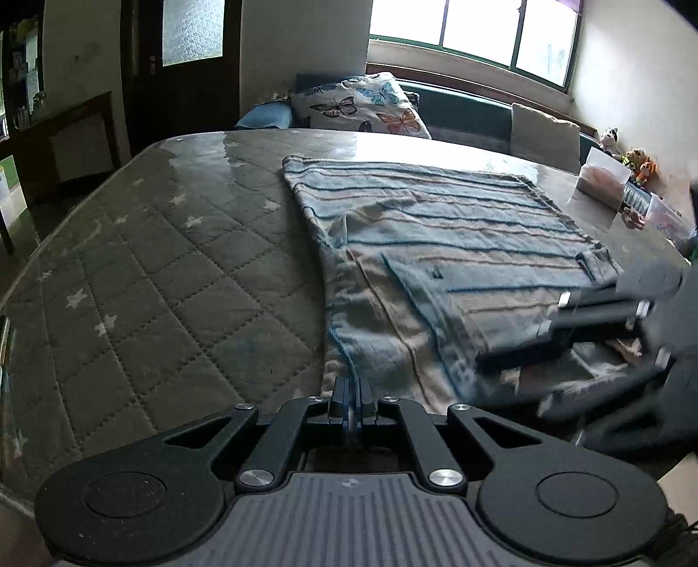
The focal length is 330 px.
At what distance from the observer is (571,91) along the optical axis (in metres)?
2.06

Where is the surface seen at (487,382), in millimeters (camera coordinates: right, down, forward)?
(84, 48, 185)

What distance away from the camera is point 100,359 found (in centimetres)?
17.7

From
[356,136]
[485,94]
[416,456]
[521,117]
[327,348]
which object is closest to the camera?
[416,456]

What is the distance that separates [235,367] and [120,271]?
0.543 ft

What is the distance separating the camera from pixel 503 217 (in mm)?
386

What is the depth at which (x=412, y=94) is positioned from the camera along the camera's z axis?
1570 mm

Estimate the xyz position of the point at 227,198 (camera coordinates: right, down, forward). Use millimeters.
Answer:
(-147, -127, 348)

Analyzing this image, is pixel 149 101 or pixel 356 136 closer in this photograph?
pixel 356 136

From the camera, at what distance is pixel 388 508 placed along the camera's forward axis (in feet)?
0.17

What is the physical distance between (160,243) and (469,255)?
305 millimetres

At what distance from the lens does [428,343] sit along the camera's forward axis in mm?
204

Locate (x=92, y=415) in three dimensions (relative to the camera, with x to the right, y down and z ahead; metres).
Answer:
(-0.164, 0.069, 0.147)

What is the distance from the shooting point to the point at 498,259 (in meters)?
0.30

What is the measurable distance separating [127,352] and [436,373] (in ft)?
0.68

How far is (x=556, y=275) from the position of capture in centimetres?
29.7

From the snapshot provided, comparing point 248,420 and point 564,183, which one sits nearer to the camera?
point 248,420

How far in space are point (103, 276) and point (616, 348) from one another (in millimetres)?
475

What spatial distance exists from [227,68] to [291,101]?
0.67 meters

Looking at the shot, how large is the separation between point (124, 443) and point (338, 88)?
1754 millimetres

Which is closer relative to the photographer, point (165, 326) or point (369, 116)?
point (165, 326)

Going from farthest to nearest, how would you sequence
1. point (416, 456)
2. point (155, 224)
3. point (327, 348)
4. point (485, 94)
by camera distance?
point (485, 94)
point (155, 224)
point (327, 348)
point (416, 456)

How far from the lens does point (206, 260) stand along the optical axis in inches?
10.31
